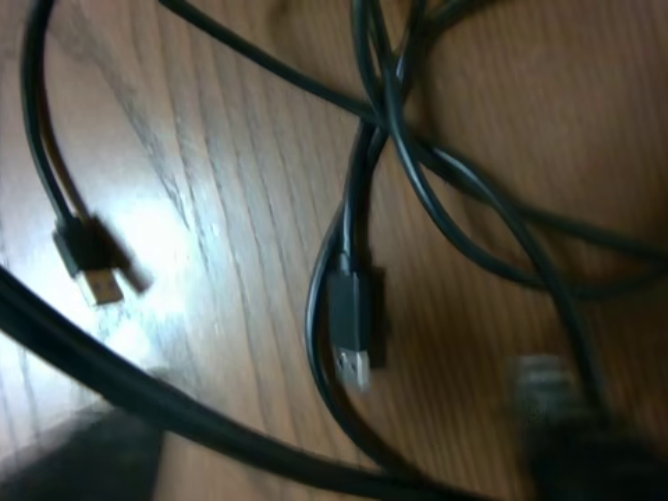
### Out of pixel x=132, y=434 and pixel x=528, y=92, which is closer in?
pixel x=132, y=434

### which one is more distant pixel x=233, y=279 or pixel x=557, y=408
pixel x=233, y=279

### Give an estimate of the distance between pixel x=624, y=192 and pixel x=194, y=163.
about 14.9 cm

